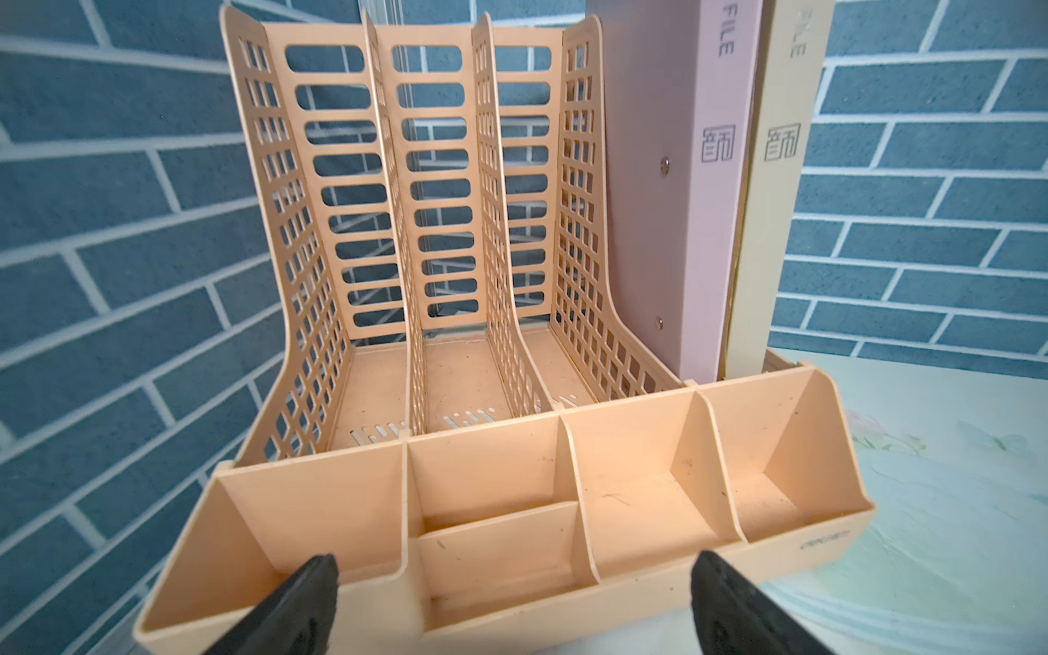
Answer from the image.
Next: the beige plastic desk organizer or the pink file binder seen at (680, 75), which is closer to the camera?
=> the pink file binder
